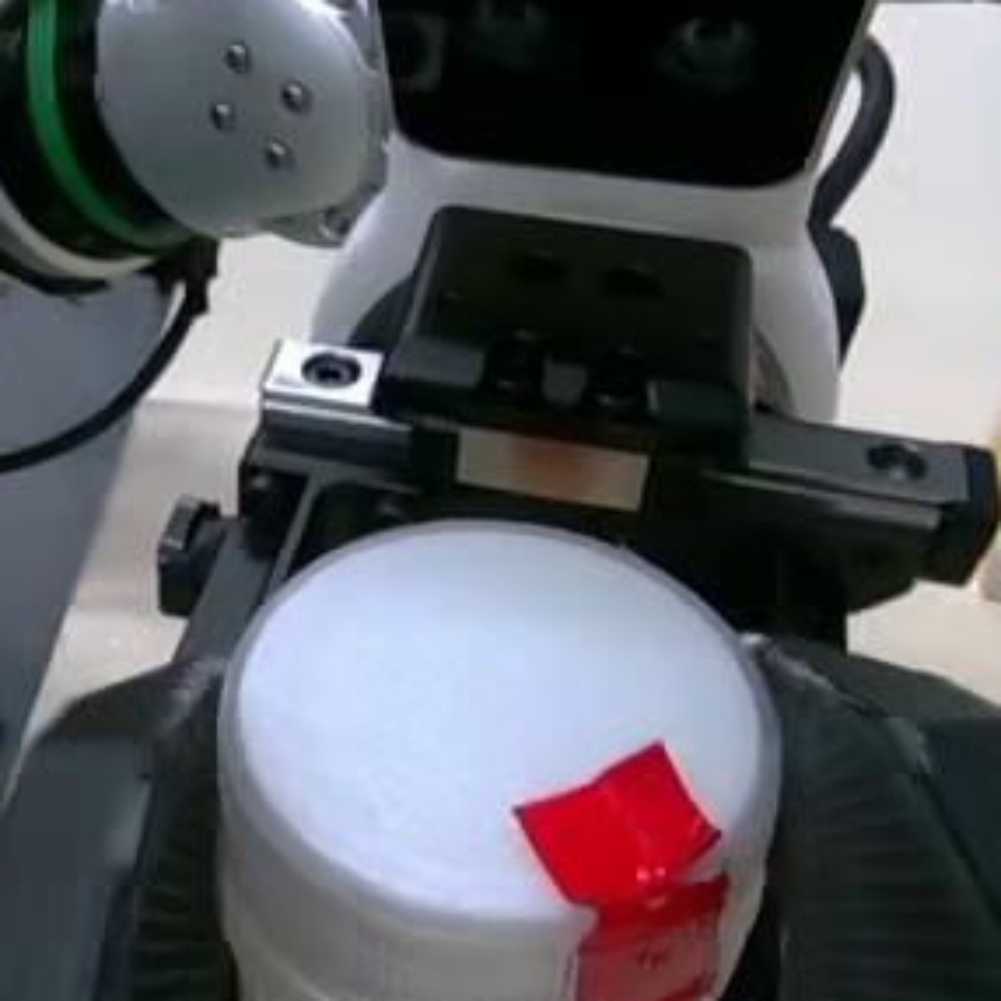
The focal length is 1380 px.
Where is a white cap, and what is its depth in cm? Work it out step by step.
Pixel: (446, 677)
Edges: (225, 799), (775, 799)
Size in pixels = 775 - 225 = 550 px
Actual size: about 3.3 cm
Depth = focal length * actual size / size in pixels = 1380 * 3.3 / 550 = 8.3 cm
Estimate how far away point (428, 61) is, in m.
0.12
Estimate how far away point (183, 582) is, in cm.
14.9
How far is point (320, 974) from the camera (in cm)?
8.3
